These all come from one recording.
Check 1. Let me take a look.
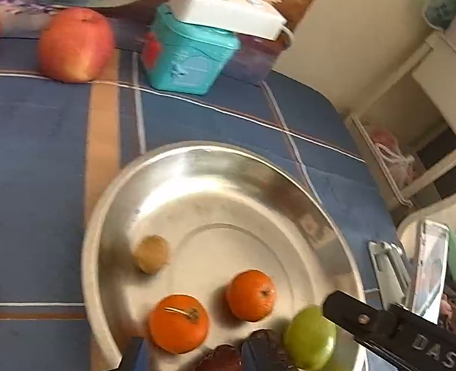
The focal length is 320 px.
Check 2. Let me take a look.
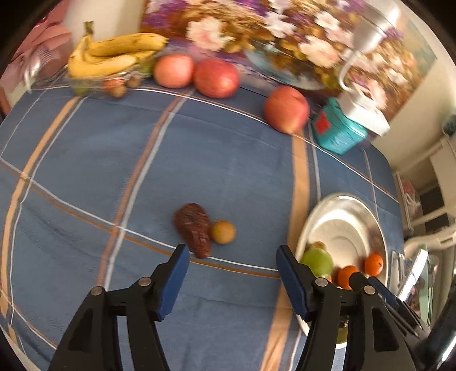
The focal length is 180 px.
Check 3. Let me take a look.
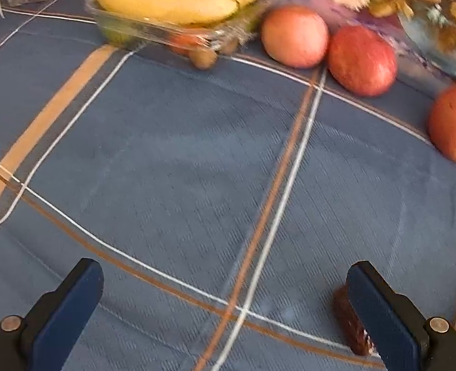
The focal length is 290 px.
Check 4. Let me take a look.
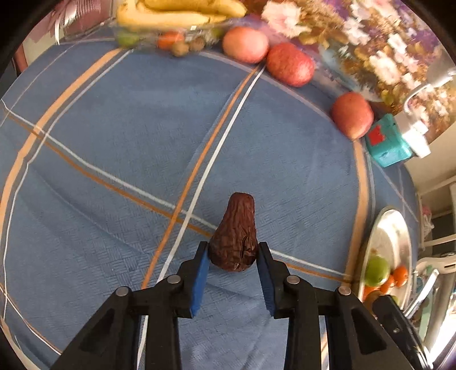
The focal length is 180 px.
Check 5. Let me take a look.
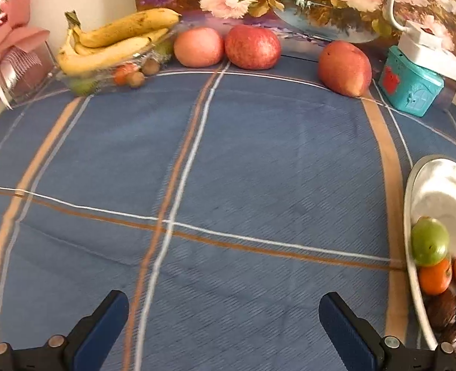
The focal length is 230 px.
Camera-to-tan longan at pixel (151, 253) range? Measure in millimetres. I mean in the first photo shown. 191 mm
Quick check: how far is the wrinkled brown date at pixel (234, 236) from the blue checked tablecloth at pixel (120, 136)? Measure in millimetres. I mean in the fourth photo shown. 136 mm
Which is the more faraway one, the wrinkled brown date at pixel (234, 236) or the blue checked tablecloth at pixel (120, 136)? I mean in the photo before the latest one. the blue checked tablecloth
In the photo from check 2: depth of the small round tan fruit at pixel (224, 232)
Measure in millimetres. 172 mm
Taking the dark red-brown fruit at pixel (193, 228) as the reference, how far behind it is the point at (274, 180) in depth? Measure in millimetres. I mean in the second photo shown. 65 mm
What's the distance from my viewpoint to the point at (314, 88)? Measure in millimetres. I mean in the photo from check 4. 253 mm
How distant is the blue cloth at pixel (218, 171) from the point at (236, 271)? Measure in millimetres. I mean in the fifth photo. 90 mm
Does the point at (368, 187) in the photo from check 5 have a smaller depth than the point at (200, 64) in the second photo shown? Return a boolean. true
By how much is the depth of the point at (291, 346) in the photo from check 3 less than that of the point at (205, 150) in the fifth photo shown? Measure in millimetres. 48 mm
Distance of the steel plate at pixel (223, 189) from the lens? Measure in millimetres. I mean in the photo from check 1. 274 mm
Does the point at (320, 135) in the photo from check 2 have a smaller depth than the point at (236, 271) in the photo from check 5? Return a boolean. false
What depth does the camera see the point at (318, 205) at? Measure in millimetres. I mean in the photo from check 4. 173 mm
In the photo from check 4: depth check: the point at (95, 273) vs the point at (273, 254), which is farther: the point at (273, 254)
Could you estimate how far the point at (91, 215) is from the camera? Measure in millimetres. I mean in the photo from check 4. 110 mm
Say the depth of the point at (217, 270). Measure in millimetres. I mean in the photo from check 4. 130 mm
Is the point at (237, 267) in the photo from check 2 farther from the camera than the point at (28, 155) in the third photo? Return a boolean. false
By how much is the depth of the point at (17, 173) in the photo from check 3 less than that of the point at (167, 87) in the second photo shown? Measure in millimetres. 35 mm
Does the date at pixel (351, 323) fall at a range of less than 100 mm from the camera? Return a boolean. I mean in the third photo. false
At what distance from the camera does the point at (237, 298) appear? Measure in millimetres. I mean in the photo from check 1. 202 mm
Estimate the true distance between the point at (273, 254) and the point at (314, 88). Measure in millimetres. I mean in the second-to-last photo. 303 mm
